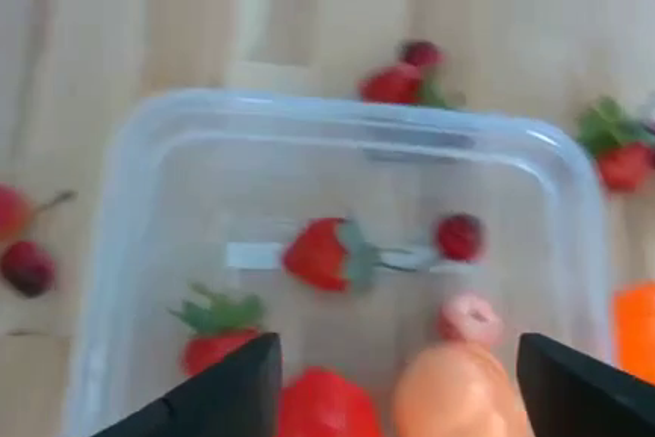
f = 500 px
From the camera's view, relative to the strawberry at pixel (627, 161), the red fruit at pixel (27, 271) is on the left.
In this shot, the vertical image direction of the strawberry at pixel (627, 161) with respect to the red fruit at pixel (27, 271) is up.
